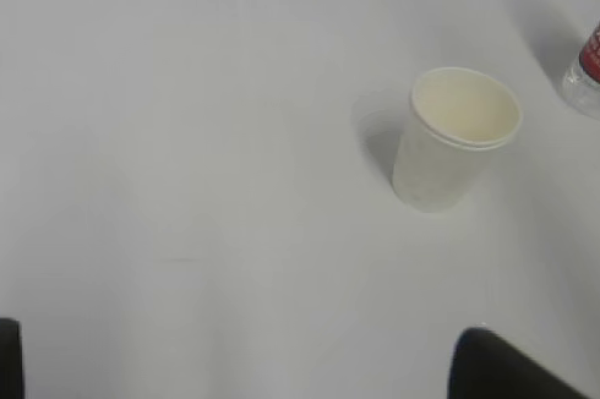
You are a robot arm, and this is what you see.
- Operator question: is the cup at pixel (467, 115) to the gripper's left in this view? Yes or no?
- no
- What's the approach distance from the fingertips to the cup at pixel (467, 115)?
- Roughly 31.9 centimeters.
